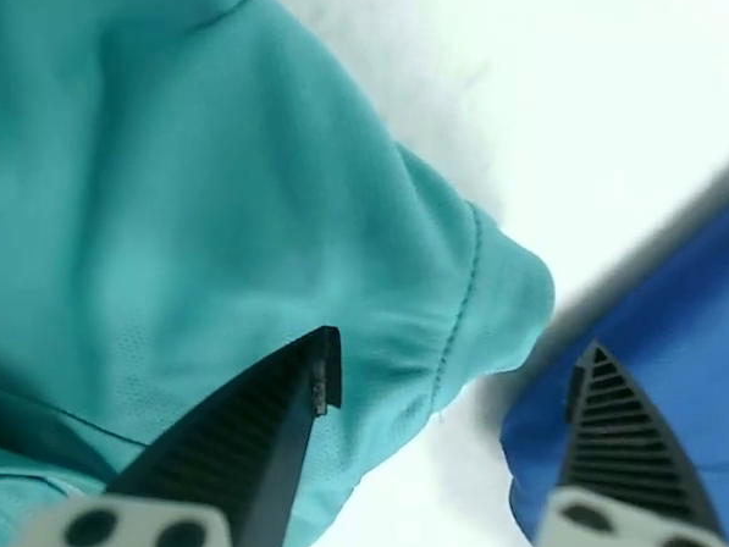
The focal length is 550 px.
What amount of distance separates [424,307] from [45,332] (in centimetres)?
9.7

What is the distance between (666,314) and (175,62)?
13.8cm

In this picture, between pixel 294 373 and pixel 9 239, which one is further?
pixel 9 239

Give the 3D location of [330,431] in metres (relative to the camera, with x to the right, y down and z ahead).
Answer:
(-0.009, 0.041, 0.143)

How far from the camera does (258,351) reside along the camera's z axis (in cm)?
14.3

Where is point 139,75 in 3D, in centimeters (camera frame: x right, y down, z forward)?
(-5.1, -4.5, 12.7)

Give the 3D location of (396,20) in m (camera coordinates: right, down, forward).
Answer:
(0.008, -0.063, 0.136)

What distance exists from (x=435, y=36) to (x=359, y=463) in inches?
4.39

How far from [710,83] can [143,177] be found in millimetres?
148

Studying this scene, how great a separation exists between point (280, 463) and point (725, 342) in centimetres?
12.2

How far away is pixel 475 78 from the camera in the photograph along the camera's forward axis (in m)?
0.14

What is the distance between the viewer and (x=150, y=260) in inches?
5.32

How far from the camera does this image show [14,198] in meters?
0.13

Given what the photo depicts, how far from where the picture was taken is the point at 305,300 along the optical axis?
0.14m

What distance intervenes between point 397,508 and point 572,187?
0.364ft

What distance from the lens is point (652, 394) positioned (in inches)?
5.63

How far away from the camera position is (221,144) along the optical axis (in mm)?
127

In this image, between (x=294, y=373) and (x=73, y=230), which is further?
(x=73, y=230)

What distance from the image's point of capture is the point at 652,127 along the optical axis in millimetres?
148

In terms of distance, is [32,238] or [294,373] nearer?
[294,373]

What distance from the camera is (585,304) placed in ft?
0.53
